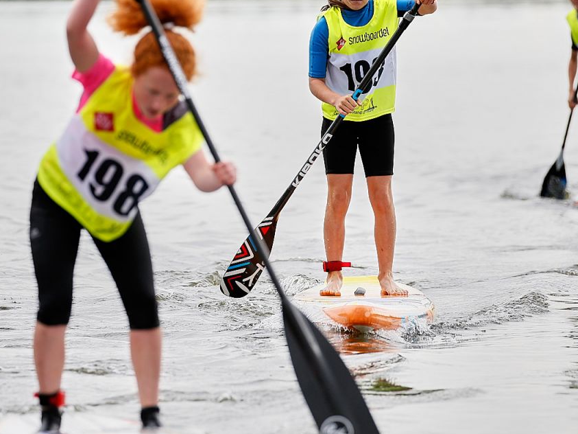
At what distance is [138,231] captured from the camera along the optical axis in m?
9.07

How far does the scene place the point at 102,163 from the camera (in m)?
8.76

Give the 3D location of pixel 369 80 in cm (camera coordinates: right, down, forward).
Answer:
(41, -70, 1338)

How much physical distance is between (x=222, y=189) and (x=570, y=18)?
3853 millimetres

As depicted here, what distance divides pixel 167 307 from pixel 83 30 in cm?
622

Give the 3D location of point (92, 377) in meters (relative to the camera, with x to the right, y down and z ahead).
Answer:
(-0.87, 0.71, 11.71)

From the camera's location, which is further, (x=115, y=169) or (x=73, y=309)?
(x=73, y=309)

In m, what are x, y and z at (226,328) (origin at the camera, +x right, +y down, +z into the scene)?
(-0.33, 0.58, 13.78)

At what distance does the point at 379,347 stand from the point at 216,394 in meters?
1.72

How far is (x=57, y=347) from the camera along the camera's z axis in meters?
9.01

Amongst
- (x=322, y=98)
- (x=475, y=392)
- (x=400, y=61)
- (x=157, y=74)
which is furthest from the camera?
(x=400, y=61)

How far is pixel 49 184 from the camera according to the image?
29.3 ft

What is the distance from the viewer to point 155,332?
9.05 meters

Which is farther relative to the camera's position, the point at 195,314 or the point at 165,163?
the point at 195,314

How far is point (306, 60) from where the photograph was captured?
64931 mm

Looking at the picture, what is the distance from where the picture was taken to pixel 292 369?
11.9 metres

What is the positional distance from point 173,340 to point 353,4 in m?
1.98

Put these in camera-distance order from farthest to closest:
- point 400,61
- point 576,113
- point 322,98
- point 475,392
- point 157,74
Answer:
1. point 400,61
2. point 576,113
3. point 322,98
4. point 475,392
5. point 157,74

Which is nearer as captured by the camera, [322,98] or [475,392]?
[475,392]

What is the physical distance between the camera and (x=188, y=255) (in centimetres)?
1822

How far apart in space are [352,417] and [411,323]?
3.83 meters

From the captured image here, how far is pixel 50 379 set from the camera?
9.03 meters

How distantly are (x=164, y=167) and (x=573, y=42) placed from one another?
13453 millimetres
